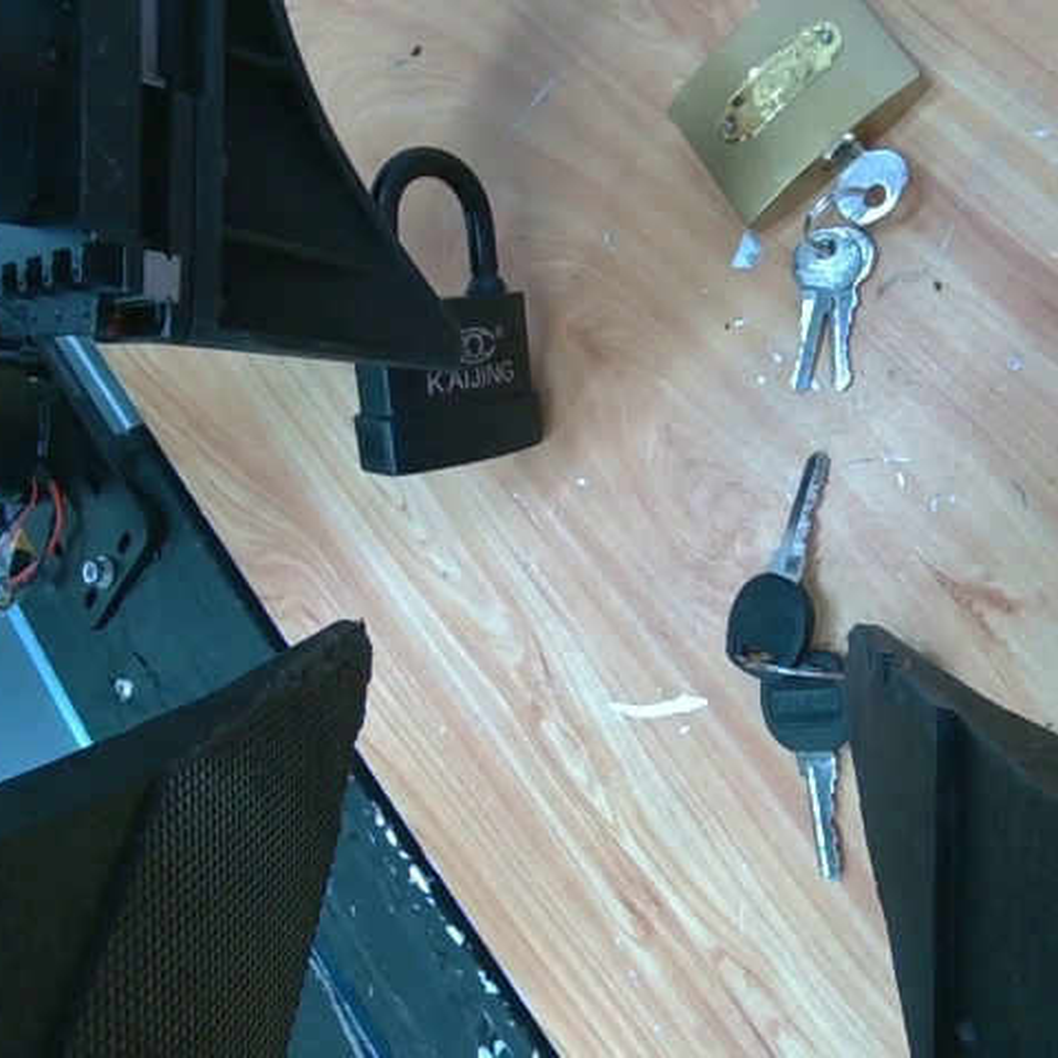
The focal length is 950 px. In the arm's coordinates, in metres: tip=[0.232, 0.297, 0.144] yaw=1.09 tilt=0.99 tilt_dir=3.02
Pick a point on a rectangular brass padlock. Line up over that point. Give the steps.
Rectangular brass padlock: at (807, 78)
Going straight down, the gripper lands at: (842, 608)
Offset right in the image ≈ -0.001 m
Offset up in the image ≈ 0.138 m
Image right, in the arm's axes = (cos(yaw), sin(yaw)) = (cos(1.09), sin(1.09)) = (0.462, 0.887)
Image up, in the arm's axes = (-sin(yaw), cos(yaw)) = (-0.887, 0.462)
Move = offset right × image right + offset up × image up = -0.001 × (0.462, 0.887) + 0.138 × (-0.887, 0.462) = (-0.123, 0.063) m
New position = tip + move = (0.232, 0.297) + (-0.123, 0.063) = (0.109, 0.360) m
Distance to move = √((-0.123)² + 0.063²) = 0.138 m
Lined up to begin with (within 0.02 m)? 0.138 ≥ 0.02, so no
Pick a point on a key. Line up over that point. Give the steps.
Key: at (807, 715)
Going straight down, the gripper lands at: (842, 608)
Offset right in the image ≈ -0.008 m
Offset up in the image ≈ -0.029 m
Image right, in the arm's axes = (cos(yaw), sin(yaw)) = (cos(1.09), sin(1.09)) = (0.462, 0.887)
Image up, in the arm's axes = (-sin(yaw), cos(yaw)) = (-0.887, 0.462)
Move = offset right × image right + offset up × image up = -0.008 × (0.462, 0.887) + (-0.029) × (-0.887, 0.462) = (0.022, -0.020) m
New position = tip + move = (0.232, 0.297) + (0.022, -0.020) = (0.254, 0.277) m
Distance to move = √(0.022² + (-0.020)²) = 0.030 m
Lined up to begin with (within 0.02 m)? 0.030 ≥ 0.02, so no
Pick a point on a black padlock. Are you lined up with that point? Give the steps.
Black padlock: at (457, 417)
Going straight down, the gripper lands at: (842, 608)
Offset right in the image ≈ -0.098 m
Offset up in the image ≈ 0.054 m
Image right, in the arm's axes = (cos(yaw), sin(yaw)) = (cos(1.09), sin(1.09)) = (0.462, 0.887)
Image up, in the arm's axes = (-sin(yaw), cos(yaw)) = (-0.887, 0.462)
Move = offset right × image right + offset up × image up = -0.098 × (0.462, 0.887) + 0.054 × (-0.887, 0.462) = (-0.093, -0.062) m
New position = tip + move = (0.232, 0.297) + (-0.093, -0.062) = (0.139, 0.235) m
Distance to move = √((-0.093)² + (-0.062)²) = 0.112 m
Lined up (within 0.02 m)? 0.112 ≥ 0.02, so no
